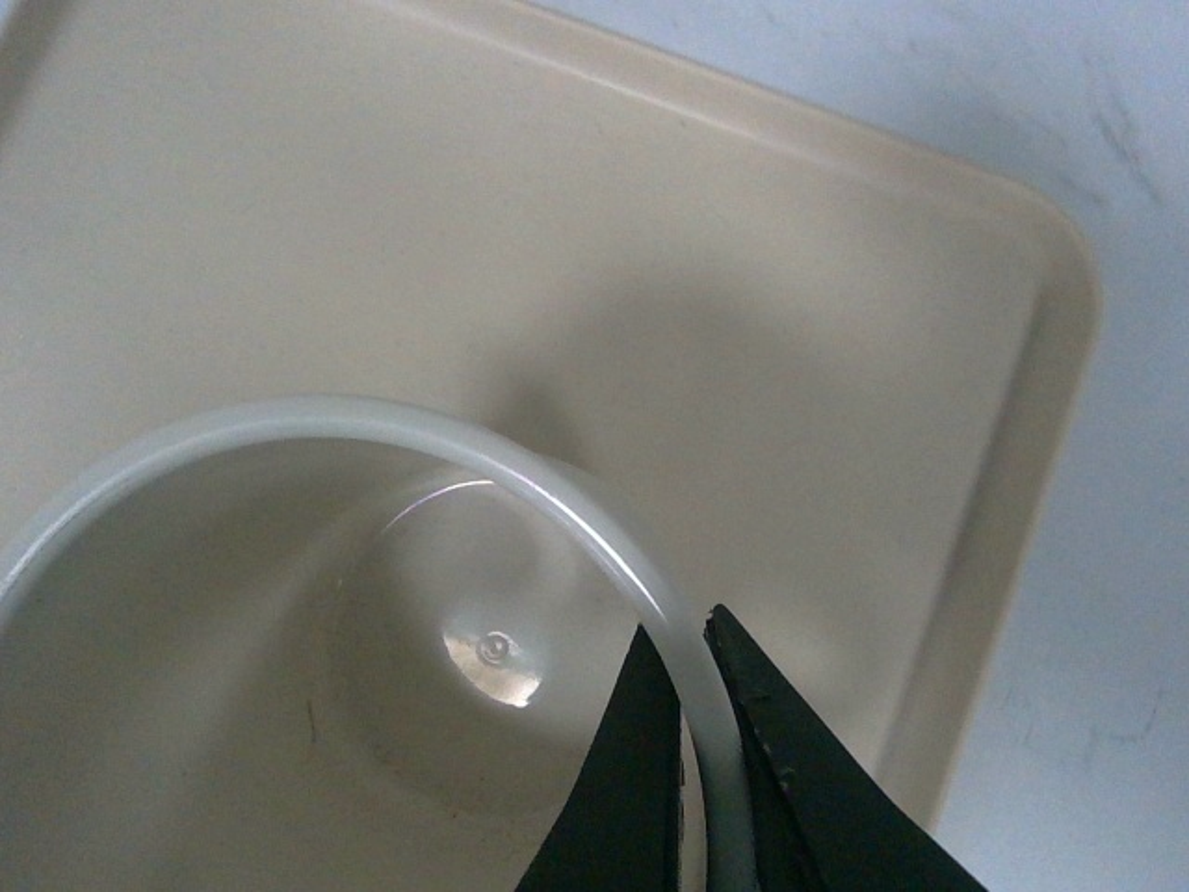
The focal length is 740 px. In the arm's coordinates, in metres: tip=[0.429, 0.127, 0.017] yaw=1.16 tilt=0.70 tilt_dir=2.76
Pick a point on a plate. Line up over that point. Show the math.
Plate: at (742, 244)
Going straight down, the gripper lands at: (653, 620)
Offset right in the picture: about 0.029 m
Offset up in the picture: about 0.097 m
Picture right, in the arm's axes = (cos(yaw), sin(yaw)) = (cos(1.16), sin(1.16)) = (0.399, 0.917)
Picture up, in the arm's axes = (-sin(yaw), cos(yaw)) = (-0.917, 0.399)
Move = offset right * picture right + offset up * picture up = 0.029 * (0.399, 0.917) + 0.097 * (-0.917, 0.399) = (-0.077, 0.065) m
Goal = tip + move = (0.429, 0.127) + (-0.077, 0.065) = (0.352, 0.192) m
Distance to move = sqrt((-0.077)^2 + 0.065^2) = 0.101 m
Lined up to begin with (within 0.02 m)? 0.101 >= 0.02, so no
